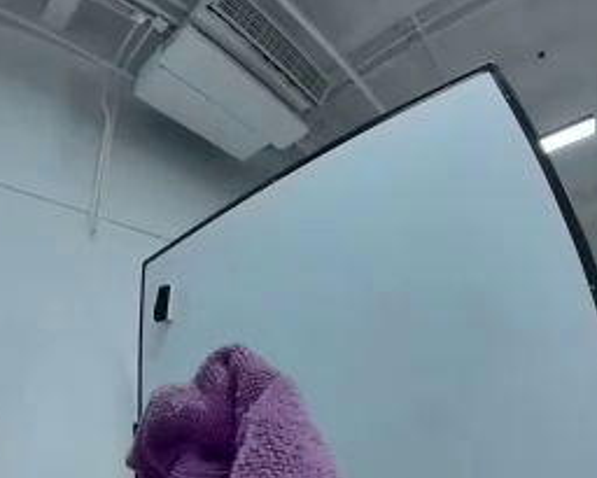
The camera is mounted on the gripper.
If you stretched a string from pixel column 411, row 262 straight to pixel column 427, row 243, how long would it be? Answer in centimeters.

Somewhere around 4.4 cm.

What's the camera's distance to pixel column 427, row 243? Answer in centimeters.

About 61.4 cm from the camera.

Depth reading at pixel column 364, row 318? Answer in centimeters.

Roughly 63.6 cm.

how far between pixel column 87, row 369 and pixel column 364, row 318
Answer in centimeters.

Around 126.7 cm, point to point.

